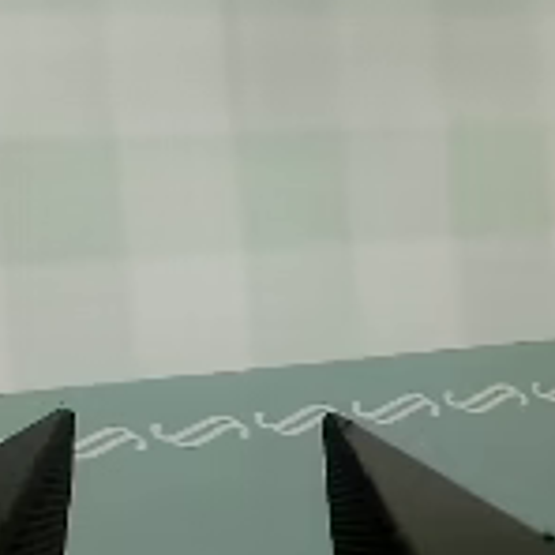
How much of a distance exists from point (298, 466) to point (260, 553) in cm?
3.1

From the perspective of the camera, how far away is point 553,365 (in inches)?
13.18

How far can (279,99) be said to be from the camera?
1.002ft

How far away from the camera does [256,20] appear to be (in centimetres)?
30.4

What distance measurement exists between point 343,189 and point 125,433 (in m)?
0.110

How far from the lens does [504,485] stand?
0.327 m

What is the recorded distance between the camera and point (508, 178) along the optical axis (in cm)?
33.2

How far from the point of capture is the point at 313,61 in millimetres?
310

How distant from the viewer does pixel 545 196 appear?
33.7 centimetres

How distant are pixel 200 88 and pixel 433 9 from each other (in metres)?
0.091

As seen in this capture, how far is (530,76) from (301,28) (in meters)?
0.089

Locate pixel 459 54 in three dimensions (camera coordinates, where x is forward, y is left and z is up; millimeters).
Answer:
(328, -64, 79)

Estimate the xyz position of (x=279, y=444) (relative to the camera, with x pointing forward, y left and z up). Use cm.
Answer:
(30.1, -0.1, -5.6)

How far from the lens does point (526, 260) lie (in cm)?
33.3

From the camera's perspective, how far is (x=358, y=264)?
1.024 ft

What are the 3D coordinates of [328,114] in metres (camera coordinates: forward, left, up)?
(0.311, -0.017, 0.056)

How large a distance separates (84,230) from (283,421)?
9.1 centimetres

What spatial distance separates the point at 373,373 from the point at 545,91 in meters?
0.122
